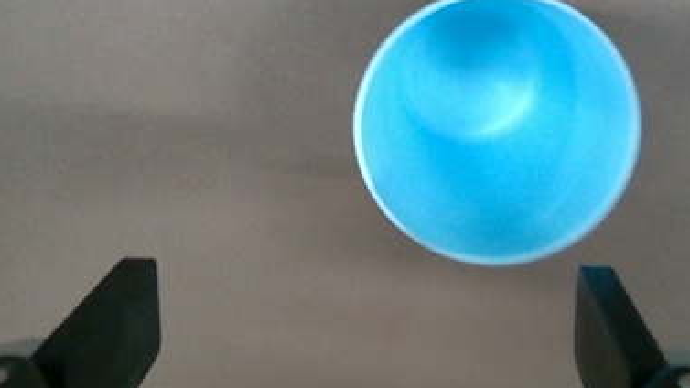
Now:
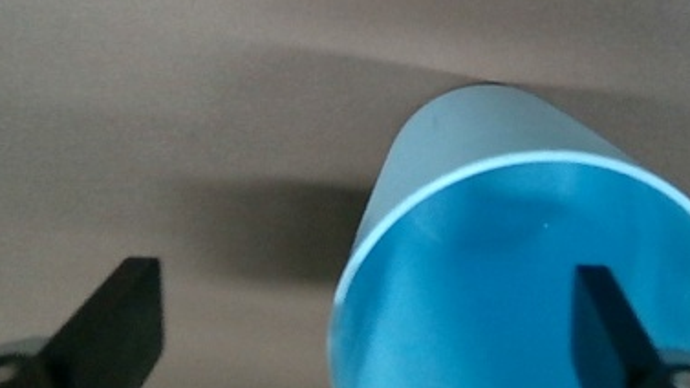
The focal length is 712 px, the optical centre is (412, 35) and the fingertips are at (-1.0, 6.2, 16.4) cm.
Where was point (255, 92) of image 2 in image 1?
[291, 22]
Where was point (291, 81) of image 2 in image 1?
[320, 7]
